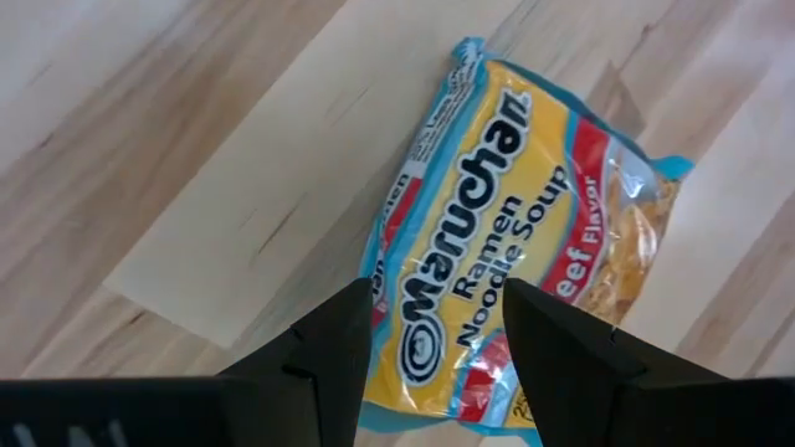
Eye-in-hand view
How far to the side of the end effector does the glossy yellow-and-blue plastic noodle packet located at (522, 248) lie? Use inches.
1.2 inches to the right
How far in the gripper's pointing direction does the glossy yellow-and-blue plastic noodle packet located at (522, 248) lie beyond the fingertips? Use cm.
about 2.8 centimeters
